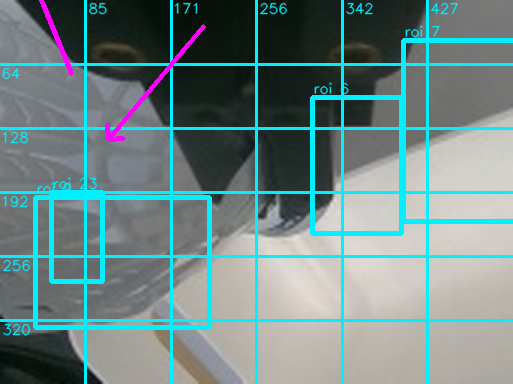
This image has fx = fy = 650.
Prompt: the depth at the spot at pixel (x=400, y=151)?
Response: approximately 19.5 cm

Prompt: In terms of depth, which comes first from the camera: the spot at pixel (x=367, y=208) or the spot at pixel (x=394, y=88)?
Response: the spot at pixel (x=394, y=88)

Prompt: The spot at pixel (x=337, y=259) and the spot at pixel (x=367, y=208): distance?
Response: approximately 4.5 cm

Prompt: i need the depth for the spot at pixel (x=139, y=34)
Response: approximately 6.9 cm

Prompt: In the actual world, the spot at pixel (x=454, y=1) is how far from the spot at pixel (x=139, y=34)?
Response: approximately 26.0 cm

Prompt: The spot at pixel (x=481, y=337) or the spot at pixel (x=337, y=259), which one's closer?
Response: the spot at pixel (x=481, y=337)

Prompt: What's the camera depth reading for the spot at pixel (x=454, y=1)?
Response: approximately 29.5 cm

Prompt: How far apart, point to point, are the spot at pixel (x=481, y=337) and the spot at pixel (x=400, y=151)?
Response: approximately 20.5 cm

